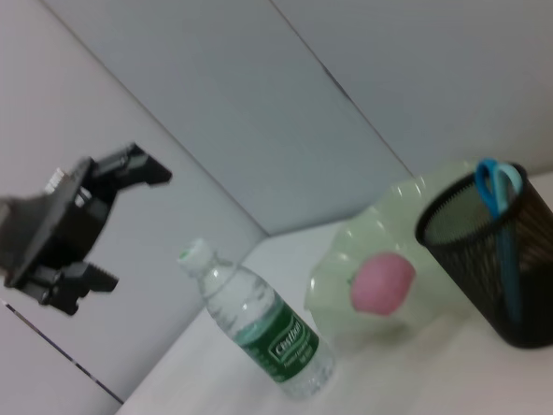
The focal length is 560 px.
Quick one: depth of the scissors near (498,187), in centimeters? Roughly 37.1 cm.
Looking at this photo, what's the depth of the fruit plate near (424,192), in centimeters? Its depth is about 58.9 cm.
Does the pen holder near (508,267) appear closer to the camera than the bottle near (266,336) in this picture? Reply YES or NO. YES
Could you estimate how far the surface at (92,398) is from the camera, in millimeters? About 884 mm from the camera.
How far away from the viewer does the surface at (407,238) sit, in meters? Close to 0.599 m.
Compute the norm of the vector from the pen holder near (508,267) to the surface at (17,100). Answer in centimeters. Best guess: 77.1 cm.
